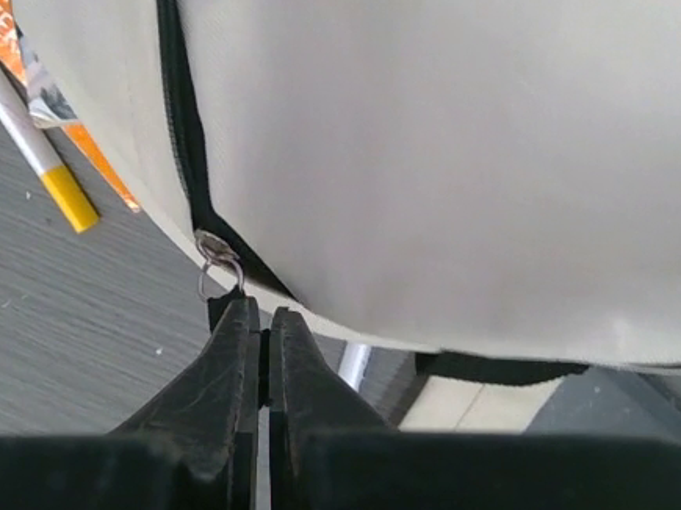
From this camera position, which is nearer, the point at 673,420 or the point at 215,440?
the point at 215,440

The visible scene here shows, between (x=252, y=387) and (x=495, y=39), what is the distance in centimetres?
18.9

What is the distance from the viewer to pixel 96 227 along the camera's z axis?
0.303 metres

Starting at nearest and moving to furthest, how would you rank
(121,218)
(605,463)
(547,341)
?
(605,463) < (547,341) < (121,218)

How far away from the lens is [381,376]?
0.318 m

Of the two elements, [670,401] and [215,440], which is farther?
[670,401]

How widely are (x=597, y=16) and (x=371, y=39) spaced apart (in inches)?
3.25

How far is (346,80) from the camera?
0.227 m

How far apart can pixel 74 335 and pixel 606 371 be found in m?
0.243

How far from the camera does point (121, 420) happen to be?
12.89 inches

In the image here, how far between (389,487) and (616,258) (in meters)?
0.225

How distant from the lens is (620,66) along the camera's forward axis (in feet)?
0.819

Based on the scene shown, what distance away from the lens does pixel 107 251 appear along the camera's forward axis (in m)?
0.306

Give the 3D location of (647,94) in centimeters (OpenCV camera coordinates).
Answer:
(10.9, -5.7, 25.1)

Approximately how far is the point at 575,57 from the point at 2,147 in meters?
0.242

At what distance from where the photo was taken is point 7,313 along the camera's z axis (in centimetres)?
31.4

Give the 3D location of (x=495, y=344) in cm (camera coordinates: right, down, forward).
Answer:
(4.9, 2.9, 22.4)

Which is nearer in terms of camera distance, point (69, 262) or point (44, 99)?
point (44, 99)

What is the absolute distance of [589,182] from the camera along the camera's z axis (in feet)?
0.809

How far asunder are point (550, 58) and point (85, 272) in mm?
218

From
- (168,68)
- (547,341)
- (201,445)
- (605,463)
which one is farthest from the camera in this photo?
(547,341)

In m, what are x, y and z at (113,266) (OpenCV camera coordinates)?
(-0.106, 0.005, 0.308)

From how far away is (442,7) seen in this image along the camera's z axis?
24.3 centimetres
